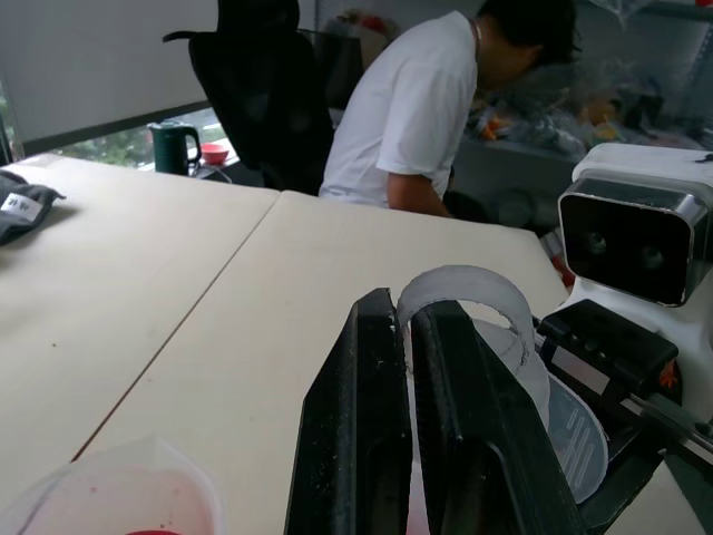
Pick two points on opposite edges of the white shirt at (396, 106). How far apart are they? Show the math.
True size ~ 23.0 cm
Opposite edges: (353, 94), (465, 126)
Size in the image = sqrt((465 - 353)**2 + (126 - 94)**2) = 116 px
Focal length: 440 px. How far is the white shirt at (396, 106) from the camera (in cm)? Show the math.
Distance = focal length * true size / size in the image = 440 * 23.0 / 116 = 87.2 cm
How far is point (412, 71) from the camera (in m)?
0.821
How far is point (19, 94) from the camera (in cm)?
79.3
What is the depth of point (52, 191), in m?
0.494
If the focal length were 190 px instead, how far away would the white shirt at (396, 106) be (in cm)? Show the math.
Distance = focal length * true size / size in the image = 190 * 23.0 / 116 = 37.7 cm
